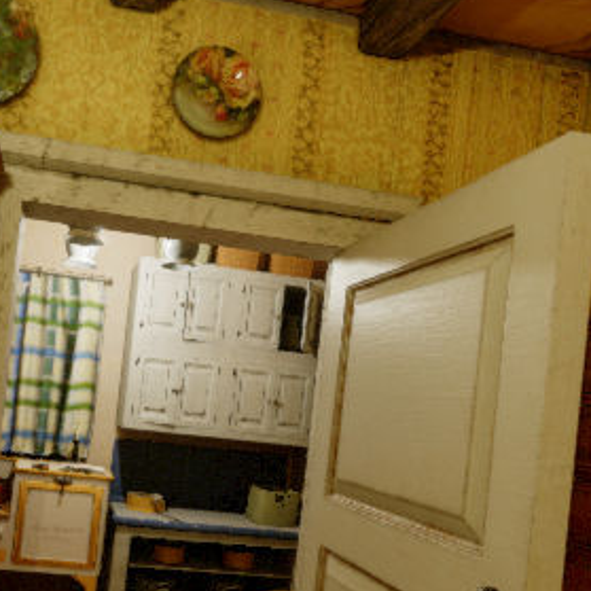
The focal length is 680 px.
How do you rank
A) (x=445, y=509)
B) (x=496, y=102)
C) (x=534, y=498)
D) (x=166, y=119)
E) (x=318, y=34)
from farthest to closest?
(x=496, y=102) > (x=318, y=34) > (x=166, y=119) > (x=445, y=509) > (x=534, y=498)

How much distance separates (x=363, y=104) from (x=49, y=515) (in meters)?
2.85

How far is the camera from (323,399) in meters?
2.36

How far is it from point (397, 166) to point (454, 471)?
4.16 ft

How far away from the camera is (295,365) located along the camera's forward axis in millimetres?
4590

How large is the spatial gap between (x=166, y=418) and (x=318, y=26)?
255 centimetres

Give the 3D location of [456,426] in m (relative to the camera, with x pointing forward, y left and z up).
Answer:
(1.61, -0.35, -0.31)

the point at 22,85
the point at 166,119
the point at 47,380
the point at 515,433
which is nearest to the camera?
the point at 515,433

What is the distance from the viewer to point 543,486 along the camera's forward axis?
4.41 ft

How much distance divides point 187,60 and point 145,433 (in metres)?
2.99

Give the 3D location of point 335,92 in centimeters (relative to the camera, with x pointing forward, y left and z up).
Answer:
(251, -11, 67)

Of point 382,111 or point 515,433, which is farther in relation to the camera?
point 382,111

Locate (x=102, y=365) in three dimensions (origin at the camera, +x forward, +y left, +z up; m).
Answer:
(4.61, 1.37, -0.50)

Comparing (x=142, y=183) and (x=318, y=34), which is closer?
(x=142, y=183)

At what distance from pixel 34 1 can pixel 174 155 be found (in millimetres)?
654

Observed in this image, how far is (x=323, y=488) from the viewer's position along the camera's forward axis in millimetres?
2232

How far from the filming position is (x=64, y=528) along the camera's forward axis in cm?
377

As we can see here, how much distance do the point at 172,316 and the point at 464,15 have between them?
245 centimetres

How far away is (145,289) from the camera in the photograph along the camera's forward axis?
4.32 metres

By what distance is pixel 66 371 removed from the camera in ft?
14.6

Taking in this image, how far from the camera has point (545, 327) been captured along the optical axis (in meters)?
1.41

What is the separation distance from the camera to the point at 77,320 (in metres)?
4.49

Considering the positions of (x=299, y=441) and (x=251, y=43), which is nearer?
(x=251, y=43)
